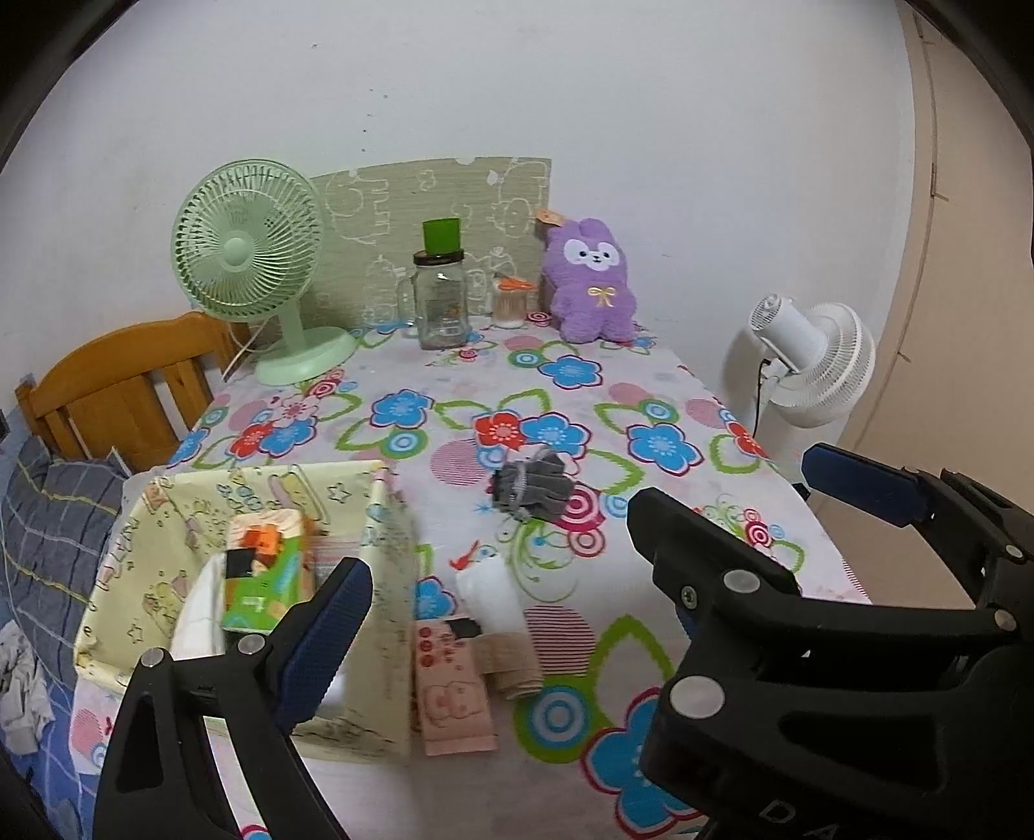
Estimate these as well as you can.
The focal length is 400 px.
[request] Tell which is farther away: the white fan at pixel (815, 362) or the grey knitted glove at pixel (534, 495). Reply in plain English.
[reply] Ranking the white fan at pixel (815, 362) and the grey knitted glove at pixel (534, 495) by depth, the farther comes out as the white fan.
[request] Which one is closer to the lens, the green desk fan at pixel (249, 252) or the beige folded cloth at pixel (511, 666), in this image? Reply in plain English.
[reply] Comparing the green desk fan at pixel (249, 252) with the beige folded cloth at pixel (511, 666), the nearer to the camera is the beige folded cloth.
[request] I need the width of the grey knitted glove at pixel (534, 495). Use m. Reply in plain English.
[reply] A gripper closing on the grey knitted glove at pixel (534, 495) needs an opening of about 0.060 m.
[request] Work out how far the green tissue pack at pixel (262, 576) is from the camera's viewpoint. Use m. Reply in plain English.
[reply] The green tissue pack at pixel (262, 576) appears at a camera distance of 0.180 m.
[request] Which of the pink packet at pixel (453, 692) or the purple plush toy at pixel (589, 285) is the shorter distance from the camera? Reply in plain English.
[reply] In the depth comparison of the pink packet at pixel (453, 692) and the purple plush toy at pixel (589, 285), the closer one is the pink packet.
